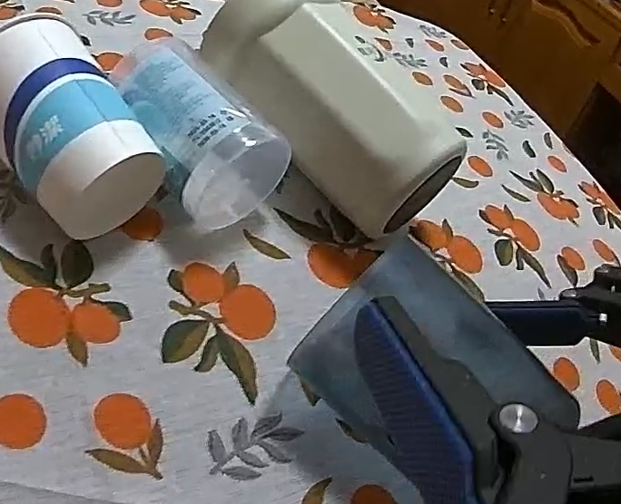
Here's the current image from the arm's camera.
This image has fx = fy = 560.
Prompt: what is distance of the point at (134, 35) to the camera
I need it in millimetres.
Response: 344 millimetres

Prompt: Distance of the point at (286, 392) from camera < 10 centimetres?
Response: no

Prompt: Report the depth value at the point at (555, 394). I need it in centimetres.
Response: 18.7 centimetres

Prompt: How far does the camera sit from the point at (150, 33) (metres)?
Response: 0.352 metres

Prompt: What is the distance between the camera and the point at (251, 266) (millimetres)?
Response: 252 millimetres

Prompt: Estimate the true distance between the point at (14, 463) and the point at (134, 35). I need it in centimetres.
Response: 29.0 centimetres

